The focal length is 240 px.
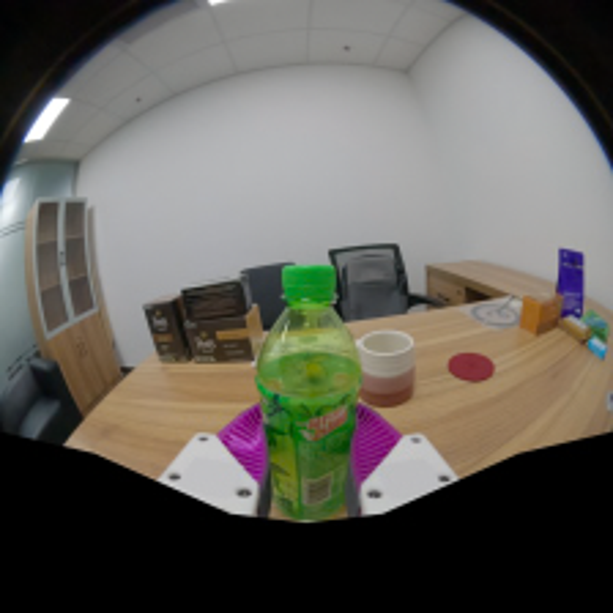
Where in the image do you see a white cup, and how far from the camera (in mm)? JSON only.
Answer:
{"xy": [387, 365], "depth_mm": 273}

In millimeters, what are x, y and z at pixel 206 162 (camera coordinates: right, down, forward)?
(-786, -1103, 1486)

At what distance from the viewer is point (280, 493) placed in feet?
0.374

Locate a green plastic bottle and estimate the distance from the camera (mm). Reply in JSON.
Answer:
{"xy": [307, 398], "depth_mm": 93}

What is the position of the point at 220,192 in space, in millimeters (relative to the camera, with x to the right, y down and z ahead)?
(-654, -836, 1557)

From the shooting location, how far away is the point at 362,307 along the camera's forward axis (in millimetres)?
1145

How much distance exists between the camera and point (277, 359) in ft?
0.320

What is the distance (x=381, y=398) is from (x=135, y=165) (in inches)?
97.95

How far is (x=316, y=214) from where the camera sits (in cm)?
161.1

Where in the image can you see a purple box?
(570, 277)

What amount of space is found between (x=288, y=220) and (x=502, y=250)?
4.767 feet

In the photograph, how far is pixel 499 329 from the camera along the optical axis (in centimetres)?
40.3

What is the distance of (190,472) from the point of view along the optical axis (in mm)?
63

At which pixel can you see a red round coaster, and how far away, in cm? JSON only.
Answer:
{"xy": [472, 365], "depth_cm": 32.0}

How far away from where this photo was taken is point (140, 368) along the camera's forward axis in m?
0.474

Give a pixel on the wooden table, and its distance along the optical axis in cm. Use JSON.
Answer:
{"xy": [493, 392], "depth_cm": 24.3}

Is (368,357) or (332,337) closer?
(332,337)

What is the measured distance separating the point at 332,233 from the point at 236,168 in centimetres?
87.9

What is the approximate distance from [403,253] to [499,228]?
30.99 inches

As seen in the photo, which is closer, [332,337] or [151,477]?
[332,337]

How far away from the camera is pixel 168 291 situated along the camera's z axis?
1.753 metres

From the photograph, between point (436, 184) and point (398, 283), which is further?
point (436, 184)
